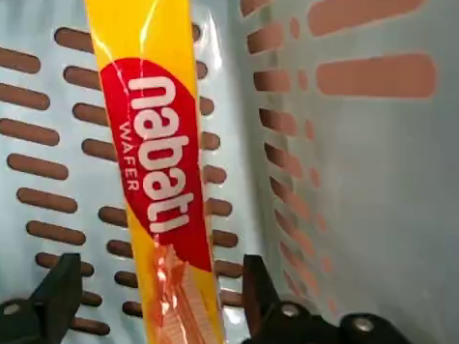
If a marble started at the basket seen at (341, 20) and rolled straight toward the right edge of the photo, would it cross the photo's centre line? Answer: no
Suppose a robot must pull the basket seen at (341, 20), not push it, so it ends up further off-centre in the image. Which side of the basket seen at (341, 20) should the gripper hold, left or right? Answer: right
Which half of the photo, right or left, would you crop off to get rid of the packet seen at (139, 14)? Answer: left
